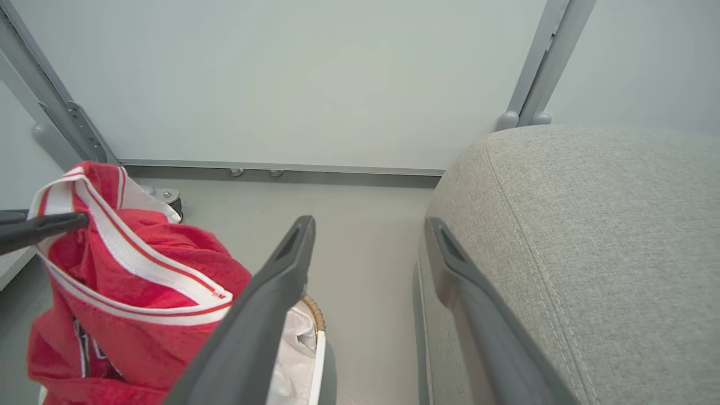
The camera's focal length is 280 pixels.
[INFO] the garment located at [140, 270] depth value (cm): 21.1
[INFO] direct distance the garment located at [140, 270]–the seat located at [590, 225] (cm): 34.9
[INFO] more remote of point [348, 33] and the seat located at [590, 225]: point [348, 33]
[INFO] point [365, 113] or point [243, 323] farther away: point [365, 113]
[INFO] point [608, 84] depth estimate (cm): 52.8
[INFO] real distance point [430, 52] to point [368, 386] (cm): 58.6
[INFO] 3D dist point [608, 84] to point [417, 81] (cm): 37.8
